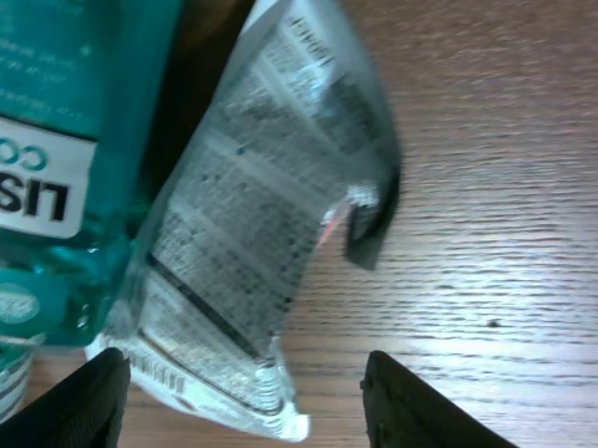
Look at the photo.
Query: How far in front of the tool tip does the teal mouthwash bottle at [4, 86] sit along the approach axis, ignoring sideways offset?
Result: 0.9 centimeters
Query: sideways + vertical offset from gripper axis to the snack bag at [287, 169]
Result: Right by 1.0 centimeters; up by 4.4 centimeters
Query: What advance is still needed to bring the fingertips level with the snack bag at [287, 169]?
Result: 1.6 centimeters
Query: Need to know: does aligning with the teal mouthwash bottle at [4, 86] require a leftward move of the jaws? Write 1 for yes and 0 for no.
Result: 1
